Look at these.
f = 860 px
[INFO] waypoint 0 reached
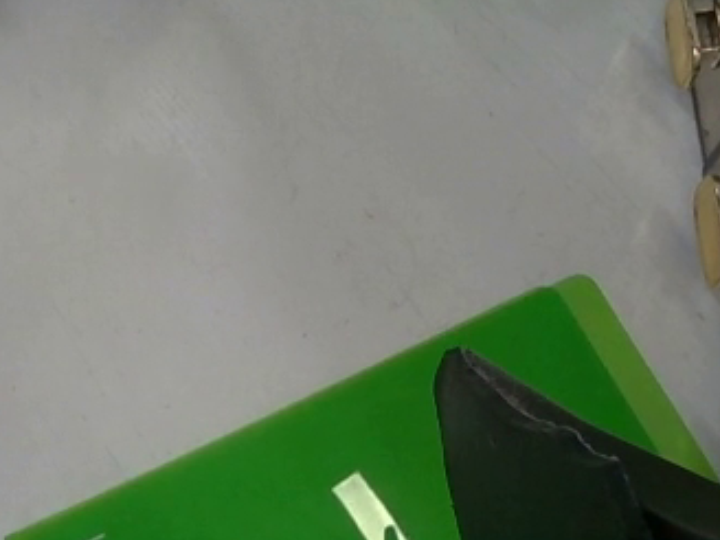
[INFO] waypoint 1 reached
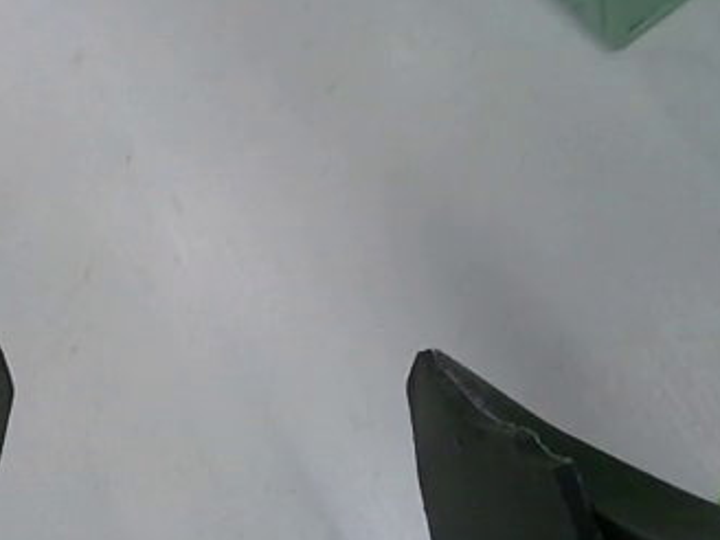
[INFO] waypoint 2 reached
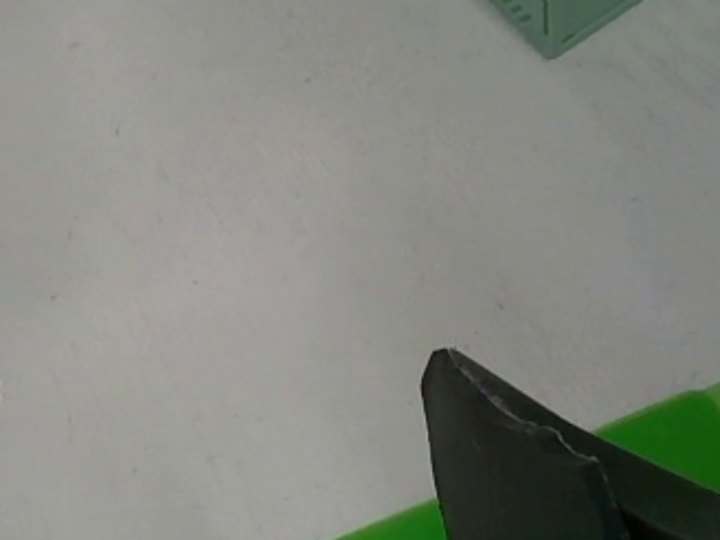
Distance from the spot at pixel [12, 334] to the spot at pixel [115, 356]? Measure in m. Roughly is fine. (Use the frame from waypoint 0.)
In the real scene, the spot at pixel [115, 356] and the spot at pixel [12, 334] are separated by 0.05 m, point to point.
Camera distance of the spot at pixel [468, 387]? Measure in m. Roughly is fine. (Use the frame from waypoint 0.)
The camera is separated from the spot at pixel [468, 387] by 0.14 m.
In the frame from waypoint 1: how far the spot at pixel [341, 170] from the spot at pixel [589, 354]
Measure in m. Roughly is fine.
The real-world distance between the spot at pixel [341, 170] and the spot at pixel [589, 354] is approximately 0.12 m.
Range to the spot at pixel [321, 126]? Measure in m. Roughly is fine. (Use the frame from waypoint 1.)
The spot at pixel [321, 126] lies at roughly 0.35 m from the camera.
